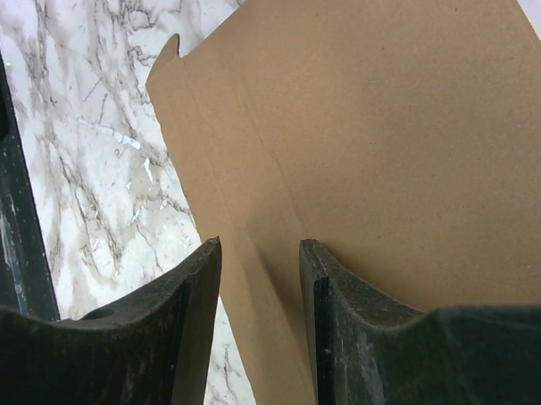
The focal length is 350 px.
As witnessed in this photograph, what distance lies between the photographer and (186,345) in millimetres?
85

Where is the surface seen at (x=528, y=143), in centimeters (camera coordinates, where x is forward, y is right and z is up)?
(10.9, 8.2, 1.9)

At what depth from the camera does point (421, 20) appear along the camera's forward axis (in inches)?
4.92

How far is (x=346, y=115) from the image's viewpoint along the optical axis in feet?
0.464

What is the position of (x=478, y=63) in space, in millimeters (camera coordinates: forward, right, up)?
(116, 70, 47)

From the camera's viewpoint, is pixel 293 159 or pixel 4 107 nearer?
pixel 293 159

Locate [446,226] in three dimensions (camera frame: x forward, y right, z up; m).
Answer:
(0.122, 0.062, -0.008)

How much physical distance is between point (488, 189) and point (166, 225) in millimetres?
200

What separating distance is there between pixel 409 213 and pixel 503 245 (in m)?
0.031

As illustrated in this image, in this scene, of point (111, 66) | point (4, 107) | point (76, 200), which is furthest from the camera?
point (4, 107)

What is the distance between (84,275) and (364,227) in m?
0.270

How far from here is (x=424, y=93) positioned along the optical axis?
0.411 feet

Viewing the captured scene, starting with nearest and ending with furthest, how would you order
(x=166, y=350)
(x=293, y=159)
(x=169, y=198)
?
(x=166, y=350) → (x=293, y=159) → (x=169, y=198)

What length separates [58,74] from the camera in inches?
12.92

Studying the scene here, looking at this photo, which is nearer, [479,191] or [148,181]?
[479,191]

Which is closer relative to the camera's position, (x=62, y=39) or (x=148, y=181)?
(x=148, y=181)

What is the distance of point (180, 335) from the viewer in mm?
81

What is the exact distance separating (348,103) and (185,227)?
0.475 ft

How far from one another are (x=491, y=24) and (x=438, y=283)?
0.293ft

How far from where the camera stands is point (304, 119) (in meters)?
0.152

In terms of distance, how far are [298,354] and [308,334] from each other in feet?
0.104

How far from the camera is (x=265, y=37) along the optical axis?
0.533 ft

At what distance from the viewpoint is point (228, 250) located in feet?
0.574
